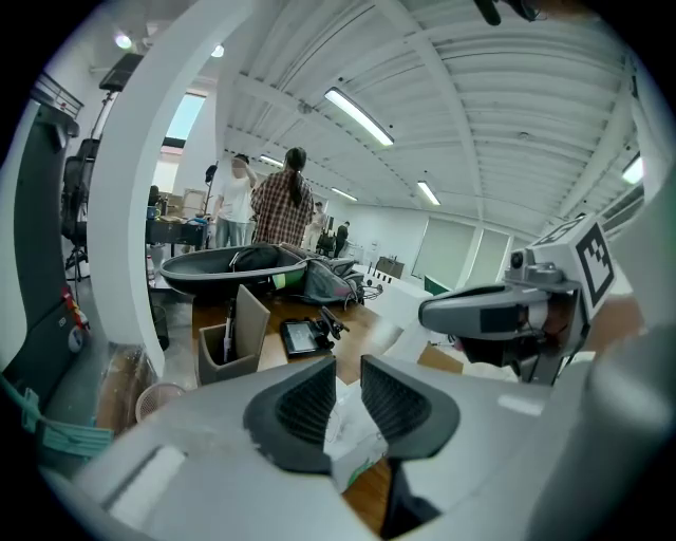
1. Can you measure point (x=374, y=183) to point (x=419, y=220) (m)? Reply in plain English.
As the crow flies, point (x=374, y=183) to point (x=419, y=220) is 1.77m.
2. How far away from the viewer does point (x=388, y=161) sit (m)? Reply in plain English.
Along the camera's viewing axis, point (x=388, y=161) is 2.82m out.
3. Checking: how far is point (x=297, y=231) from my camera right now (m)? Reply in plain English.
In this image, the depth of point (x=297, y=231) is roughly 1.25m.
